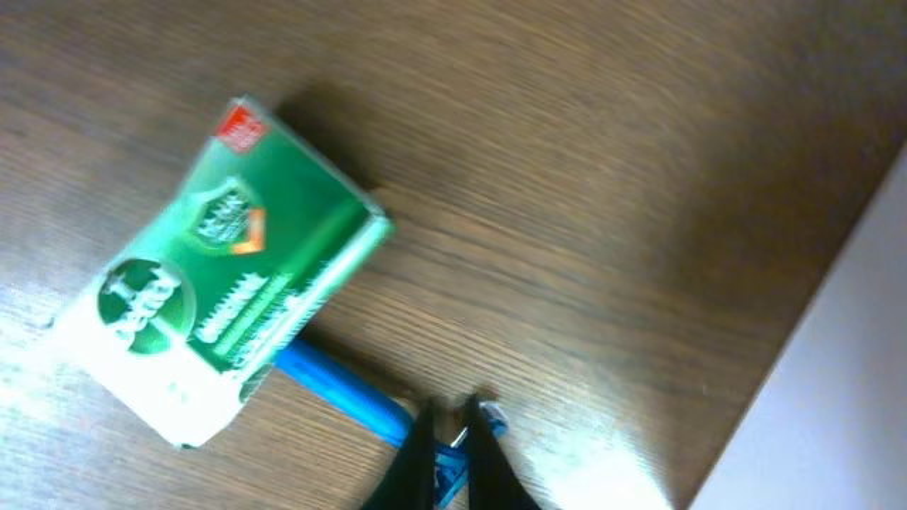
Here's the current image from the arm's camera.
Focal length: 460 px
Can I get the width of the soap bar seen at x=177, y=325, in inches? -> I'd say 1.9 in.
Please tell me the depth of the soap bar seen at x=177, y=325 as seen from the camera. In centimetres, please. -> Maybe 12.3 cm.
